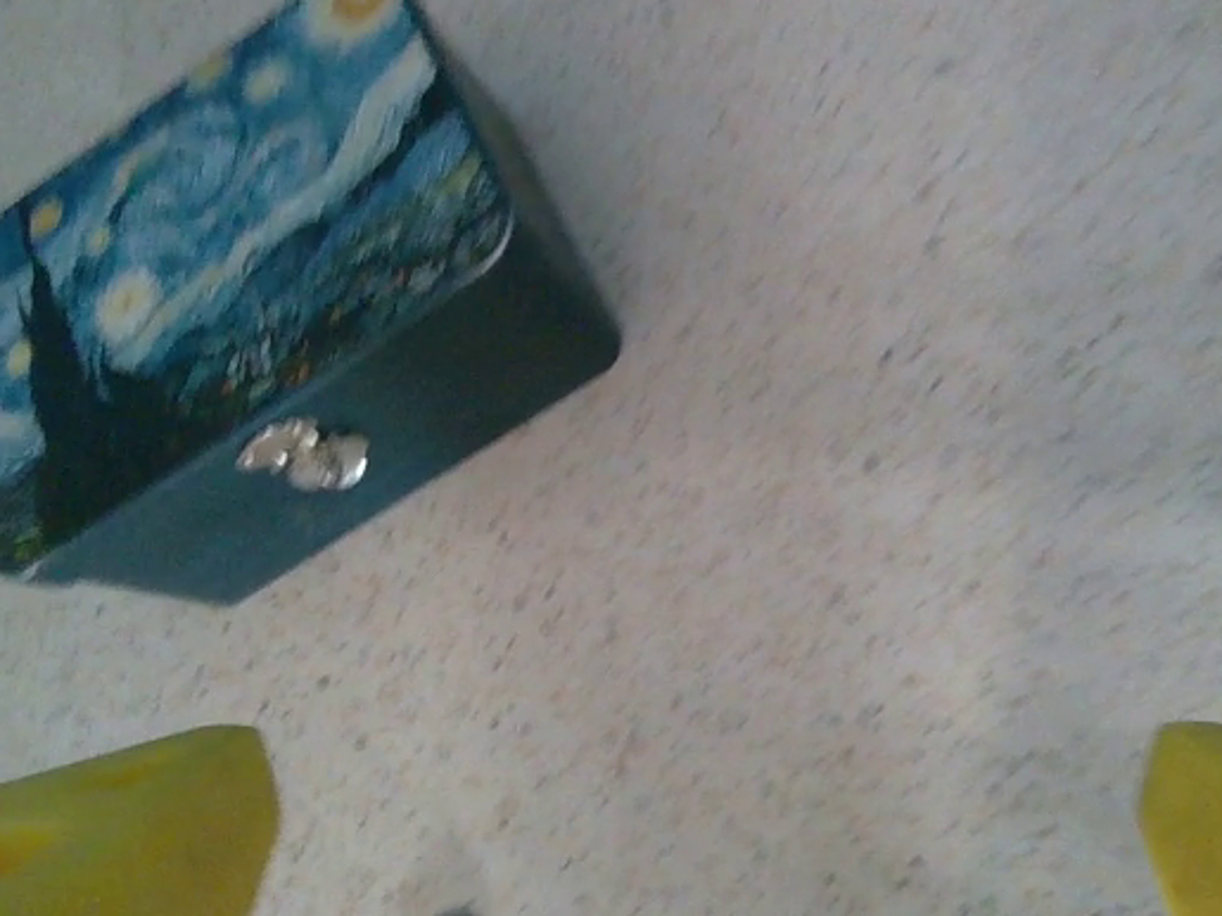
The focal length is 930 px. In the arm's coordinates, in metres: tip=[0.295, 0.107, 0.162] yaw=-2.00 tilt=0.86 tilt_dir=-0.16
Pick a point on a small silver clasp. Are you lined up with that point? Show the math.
Small silver clasp: at (304, 456)
Where the gripper would land if lowered straight down: (890, 774)
Error right in the picture: about -0.143 m
Error up in the picture: about 0.082 m
Picture right, in the arm's axes = (cos(yaw), sin(yaw)) = (cos(-2.00), sin(-2.00)) = (-0.416, -0.909)
Picture up, in the arm's axes = (-sin(yaw), cos(yaw)) = (0.909, -0.416)
Move = error right * picture right + error up * picture up = -0.143 * (-0.416, -0.909) + 0.082 * (0.909, -0.416) = (0.134, 0.096) m
Target = tip + move = (0.295, 0.107) + (0.134, 0.096) = (0.429, 0.203) m
Distance to move = sqrt(0.134^2 + 0.096^2) = 0.165 m
Lined up (within 0.02 m)? 0.165 >= 0.02, so no
